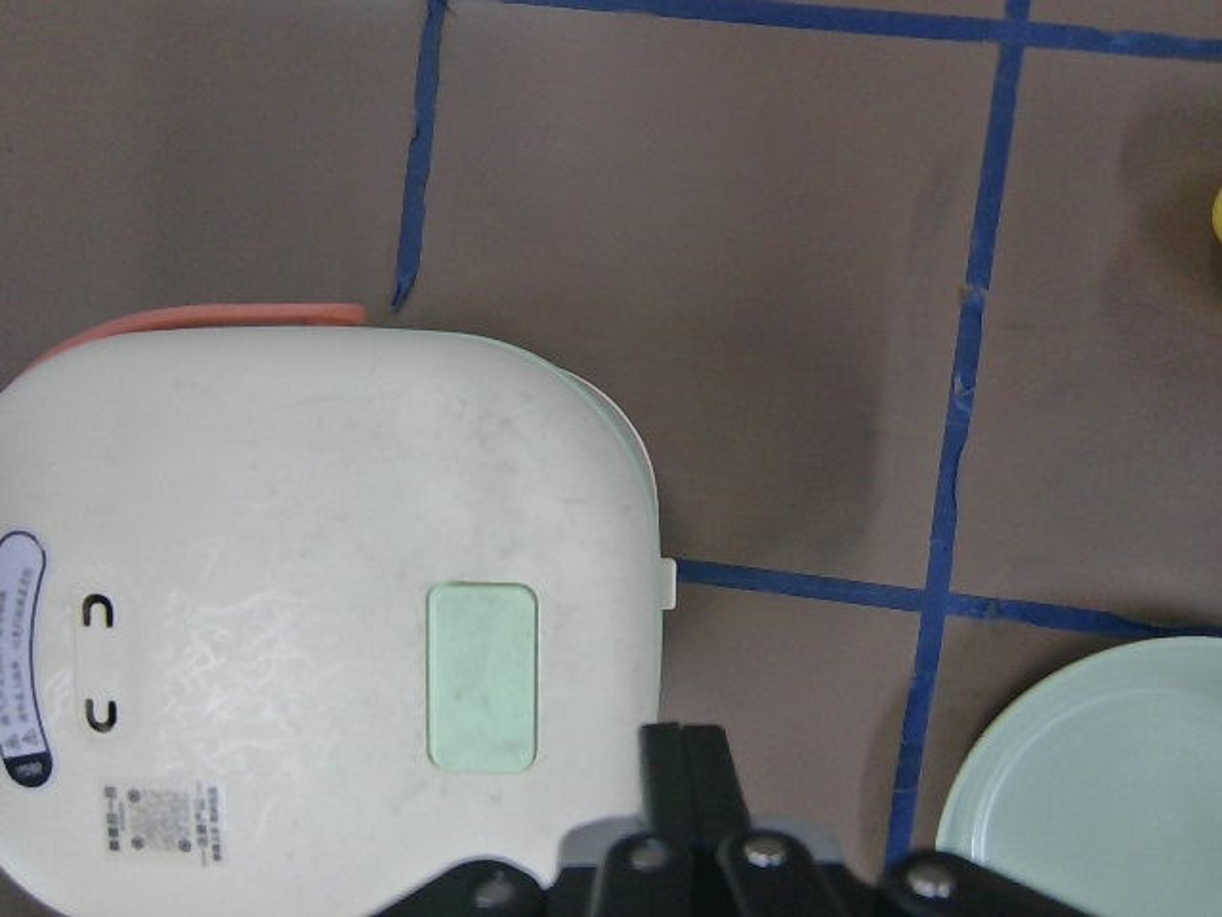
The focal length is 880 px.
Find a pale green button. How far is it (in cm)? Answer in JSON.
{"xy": [482, 621], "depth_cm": 20.3}
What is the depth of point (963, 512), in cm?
37.9
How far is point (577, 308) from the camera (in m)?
0.39
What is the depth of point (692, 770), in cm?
14.0
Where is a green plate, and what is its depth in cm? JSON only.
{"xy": [1089, 793], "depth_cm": 37.2}
